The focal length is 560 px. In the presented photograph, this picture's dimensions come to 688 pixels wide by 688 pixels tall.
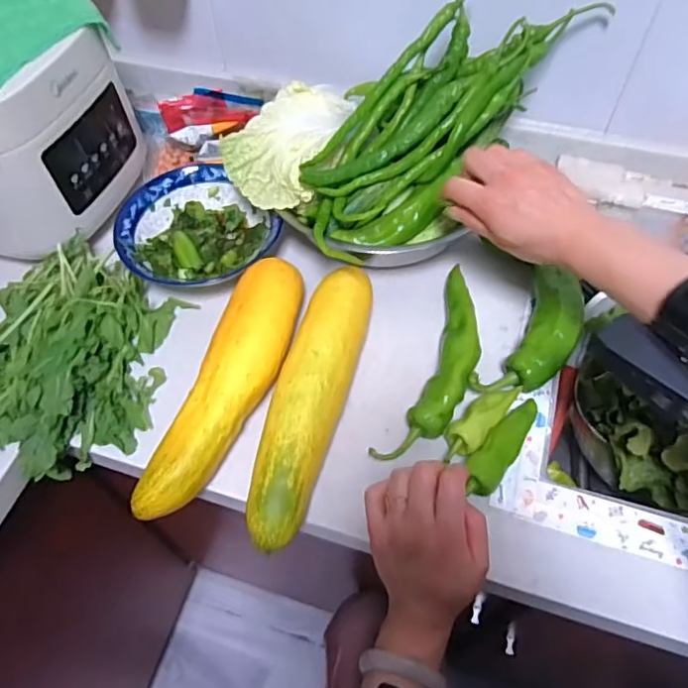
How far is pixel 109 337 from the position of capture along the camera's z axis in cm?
53.5

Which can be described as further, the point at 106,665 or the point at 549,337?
the point at 106,665

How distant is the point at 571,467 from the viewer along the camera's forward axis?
0.67 metres

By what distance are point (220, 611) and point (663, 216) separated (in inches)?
39.95

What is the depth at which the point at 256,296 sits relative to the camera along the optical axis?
517 millimetres

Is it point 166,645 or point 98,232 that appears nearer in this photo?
point 98,232

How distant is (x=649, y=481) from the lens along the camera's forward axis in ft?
1.75

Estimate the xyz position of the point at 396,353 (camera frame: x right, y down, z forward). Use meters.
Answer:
(0.052, 0.009, 0.563)

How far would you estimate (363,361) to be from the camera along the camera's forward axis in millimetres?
557

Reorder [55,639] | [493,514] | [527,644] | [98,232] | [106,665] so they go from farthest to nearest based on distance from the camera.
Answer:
[527,644] > [106,665] > [55,639] > [98,232] > [493,514]

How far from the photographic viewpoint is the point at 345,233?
56.2 cm

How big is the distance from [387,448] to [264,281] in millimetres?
192

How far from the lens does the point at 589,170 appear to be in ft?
2.19

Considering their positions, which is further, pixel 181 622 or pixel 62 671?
pixel 181 622

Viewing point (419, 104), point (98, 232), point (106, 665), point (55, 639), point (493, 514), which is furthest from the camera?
point (106, 665)

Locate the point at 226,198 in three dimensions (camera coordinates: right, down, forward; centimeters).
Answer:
(-13.4, -16.6, 64.3)

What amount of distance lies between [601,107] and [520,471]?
440 millimetres

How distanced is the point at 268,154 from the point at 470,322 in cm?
25.7

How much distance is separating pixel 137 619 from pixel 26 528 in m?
0.47

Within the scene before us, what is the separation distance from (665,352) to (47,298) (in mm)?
542

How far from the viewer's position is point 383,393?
0.53 metres

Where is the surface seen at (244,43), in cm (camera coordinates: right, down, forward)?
(-12.8, -38.7, 72.2)

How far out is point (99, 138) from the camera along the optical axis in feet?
1.92
